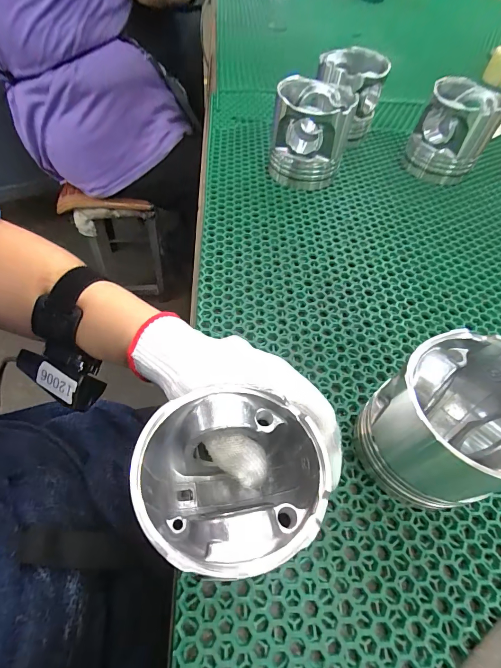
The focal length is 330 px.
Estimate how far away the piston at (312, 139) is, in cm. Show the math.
Endpoints: (319, 80), (292, 188)
Real span ≈ 14.3 cm
Span in the image = √((319 − 292)² + (188 − 80)²) = 111 px
Depth = focal length × real span ÷ span in the image = 330 × 14.3 ÷ 111 = 42.5 cm
